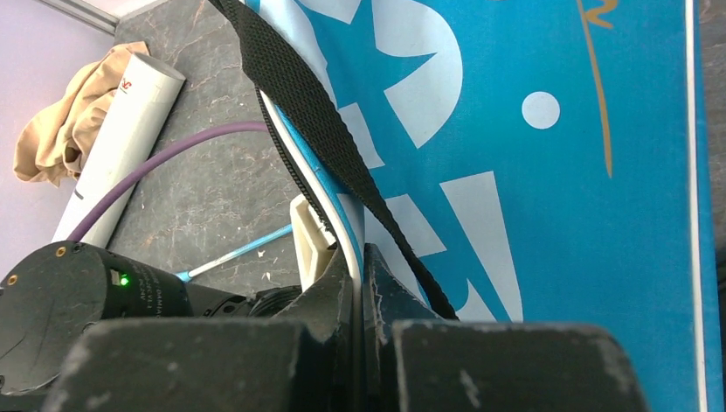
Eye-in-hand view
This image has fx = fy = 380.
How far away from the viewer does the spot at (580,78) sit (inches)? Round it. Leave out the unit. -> 8
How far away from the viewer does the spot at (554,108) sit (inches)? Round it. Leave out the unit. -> 8
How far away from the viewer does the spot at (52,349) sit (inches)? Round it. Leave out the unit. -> 5
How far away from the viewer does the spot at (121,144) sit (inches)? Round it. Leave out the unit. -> 20
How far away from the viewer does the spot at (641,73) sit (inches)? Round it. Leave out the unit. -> 8
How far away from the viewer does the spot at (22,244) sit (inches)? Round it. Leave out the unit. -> 26
